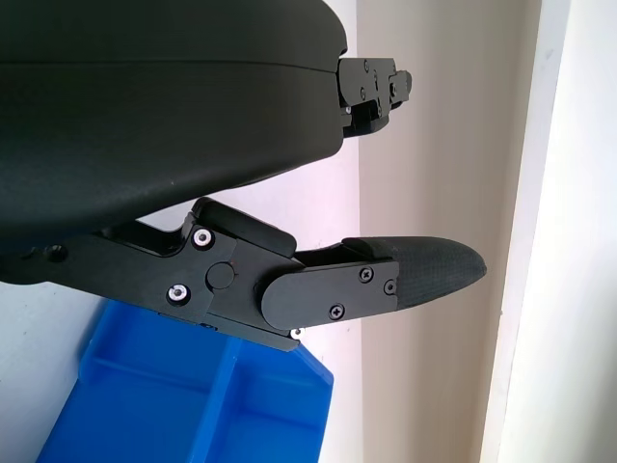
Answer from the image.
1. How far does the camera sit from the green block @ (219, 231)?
not in this picture
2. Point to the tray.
(194, 404)
